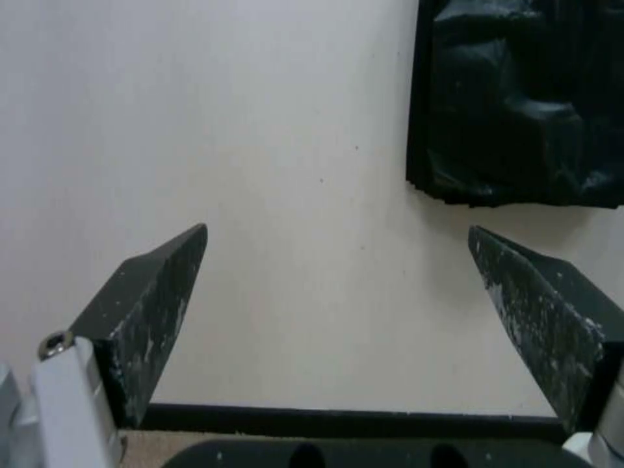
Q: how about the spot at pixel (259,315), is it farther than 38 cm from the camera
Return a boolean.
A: true
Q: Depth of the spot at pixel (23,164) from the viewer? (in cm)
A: ~65.0 cm
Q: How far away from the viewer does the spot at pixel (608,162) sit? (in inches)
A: ~18.9 in
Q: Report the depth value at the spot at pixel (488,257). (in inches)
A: ~4.3 in
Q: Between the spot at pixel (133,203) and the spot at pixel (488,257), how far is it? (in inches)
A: ~27.1 in
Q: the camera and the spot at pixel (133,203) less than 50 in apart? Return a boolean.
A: true
